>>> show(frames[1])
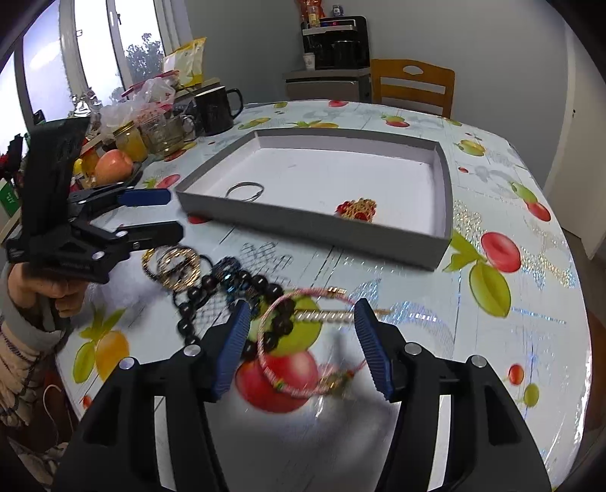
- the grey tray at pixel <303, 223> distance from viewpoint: 18.9 cm
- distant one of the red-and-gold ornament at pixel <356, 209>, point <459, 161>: point <459, 161>
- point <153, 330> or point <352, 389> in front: point <352, 389>
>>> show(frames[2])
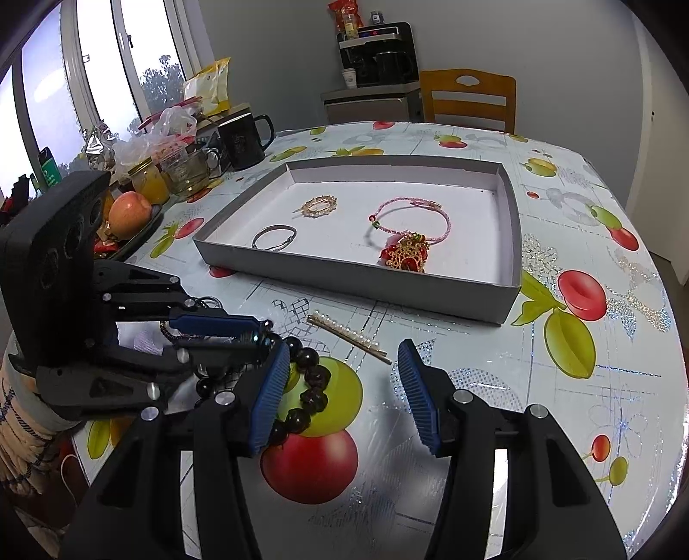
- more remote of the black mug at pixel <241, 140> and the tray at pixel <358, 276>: the black mug
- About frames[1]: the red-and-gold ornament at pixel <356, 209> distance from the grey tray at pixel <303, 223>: 5.1 cm
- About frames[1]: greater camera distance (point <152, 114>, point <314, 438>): point <152, 114>
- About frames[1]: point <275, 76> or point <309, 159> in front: point <309, 159>
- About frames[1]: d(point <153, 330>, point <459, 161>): 44.3 cm
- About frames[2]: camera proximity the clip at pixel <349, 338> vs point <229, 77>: the clip at pixel <349, 338>
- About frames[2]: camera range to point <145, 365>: 10.5 cm
